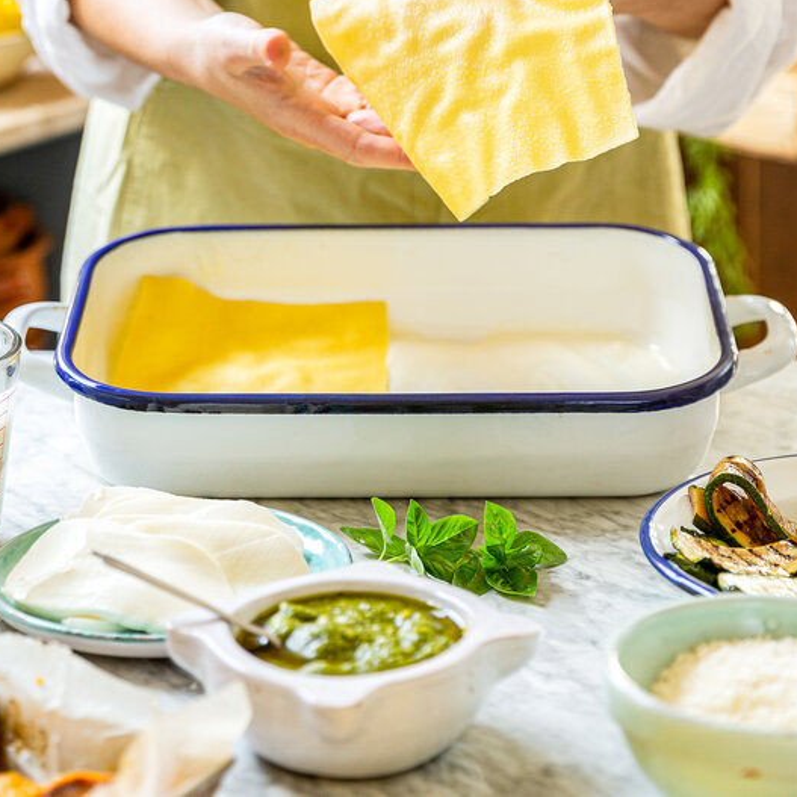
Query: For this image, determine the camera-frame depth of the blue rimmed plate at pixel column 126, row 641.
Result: About 3.4 feet.
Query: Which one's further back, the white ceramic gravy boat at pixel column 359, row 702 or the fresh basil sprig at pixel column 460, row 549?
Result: The fresh basil sprig.
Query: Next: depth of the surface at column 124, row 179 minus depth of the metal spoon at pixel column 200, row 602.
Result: About 2.0 feet.
